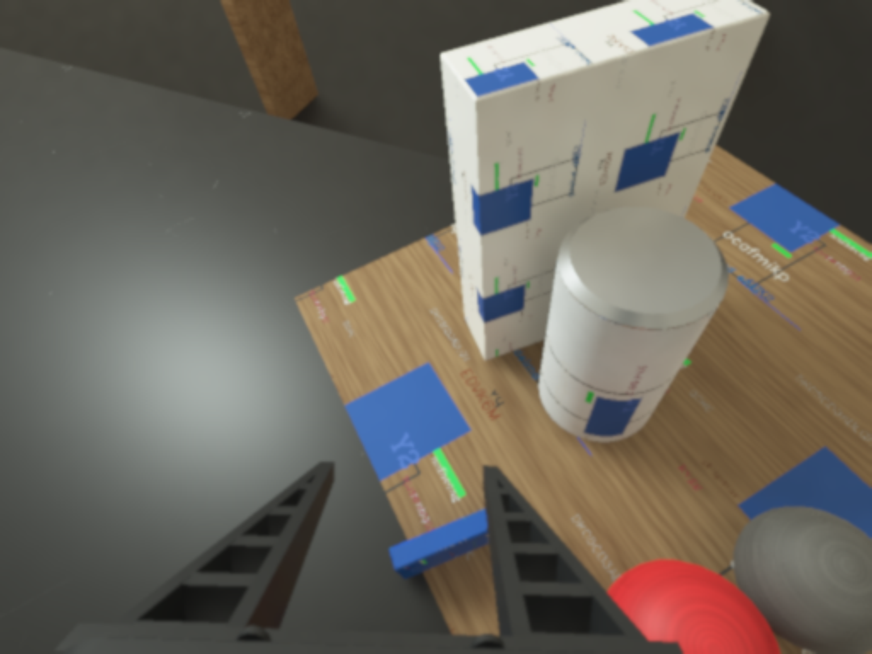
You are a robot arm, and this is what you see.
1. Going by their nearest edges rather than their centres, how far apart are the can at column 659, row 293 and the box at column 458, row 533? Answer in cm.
5.2
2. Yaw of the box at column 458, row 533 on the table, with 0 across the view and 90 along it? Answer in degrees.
20
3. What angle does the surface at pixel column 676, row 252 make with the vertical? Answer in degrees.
90
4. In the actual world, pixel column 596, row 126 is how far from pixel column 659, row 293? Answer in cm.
7.2
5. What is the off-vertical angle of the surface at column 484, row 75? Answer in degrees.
90
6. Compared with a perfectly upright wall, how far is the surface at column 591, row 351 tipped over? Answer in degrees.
0
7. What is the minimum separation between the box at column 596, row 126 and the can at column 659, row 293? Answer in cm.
1.3
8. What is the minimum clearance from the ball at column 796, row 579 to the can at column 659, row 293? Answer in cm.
6.4
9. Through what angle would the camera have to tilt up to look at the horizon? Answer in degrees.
55
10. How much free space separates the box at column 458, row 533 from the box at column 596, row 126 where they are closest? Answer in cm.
9.4
